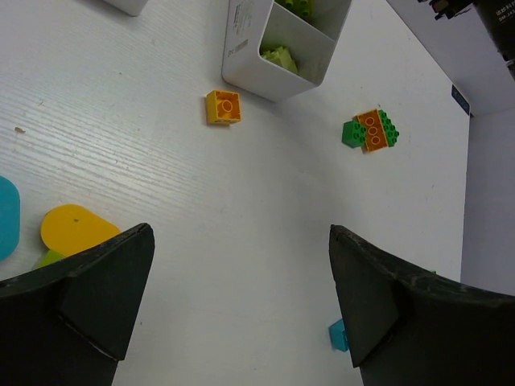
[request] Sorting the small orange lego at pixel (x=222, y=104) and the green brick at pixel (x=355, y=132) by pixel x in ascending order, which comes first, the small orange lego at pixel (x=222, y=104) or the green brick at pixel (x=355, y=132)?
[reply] the small orange lego
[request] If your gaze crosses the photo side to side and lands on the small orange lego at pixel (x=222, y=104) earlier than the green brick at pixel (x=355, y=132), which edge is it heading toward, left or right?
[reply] right
